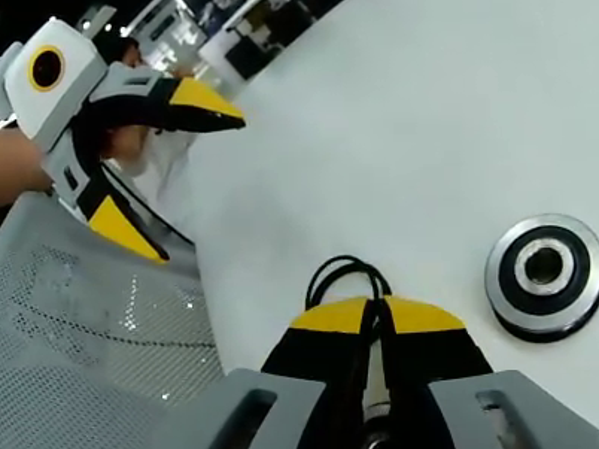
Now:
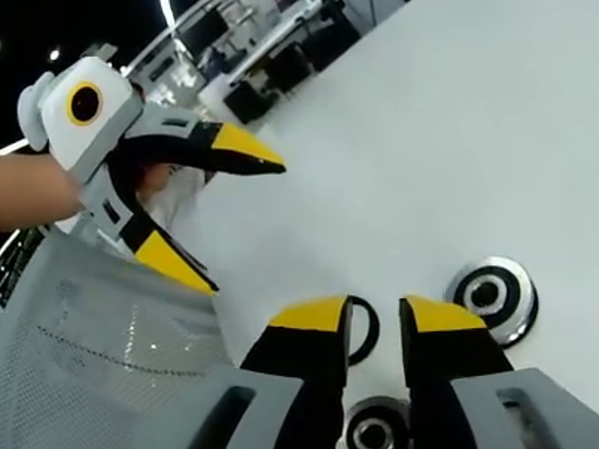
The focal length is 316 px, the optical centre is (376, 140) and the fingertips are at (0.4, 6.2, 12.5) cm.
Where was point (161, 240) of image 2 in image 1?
[114, 206]
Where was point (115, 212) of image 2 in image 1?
[74, 179]
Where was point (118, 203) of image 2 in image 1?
[78, 169]
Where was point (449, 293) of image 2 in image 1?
[491, 262]
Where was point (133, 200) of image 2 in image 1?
[95, 165]
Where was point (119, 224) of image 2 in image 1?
[77, 191]
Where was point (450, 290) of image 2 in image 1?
[494, 257]
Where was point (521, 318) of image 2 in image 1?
[589, 299]
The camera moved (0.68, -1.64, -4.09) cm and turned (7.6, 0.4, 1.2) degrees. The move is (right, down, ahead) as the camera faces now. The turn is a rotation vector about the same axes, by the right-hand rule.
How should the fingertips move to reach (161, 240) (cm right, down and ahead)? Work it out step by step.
Match in image 1: (114, 206)
Lens distortion: too large to triangulate
Estimated depth ≈ 13.1 cm
Right of the camera ≈ -11.2 cm
Down from the camera ≈ 5.2 cm
Offset = (right, down, depth) − fingertips = (-11.2, 5.2, 13.1) − (0.4, 6.2, 12.5) = (-11.6, -1.0, 0.6) cm
Is that point where the fingertips would close? no
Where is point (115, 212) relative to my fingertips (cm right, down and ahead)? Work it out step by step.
Match in image 1: (74, 179)
Lens distortion: too large to triangulate
Estimated depth ≈ 13.9 cm
Right of the camera ≈ -15.8 cm
Down from the camera ≈ 4.4 cm
Offset = (right, down, depth) − fingertips = (-15.8, 4.4, 13.9) − (0.4, 6.2, 12.5) = (-16.2, -1.8, 1.4) cm
Is that point where the fingertips would close? no
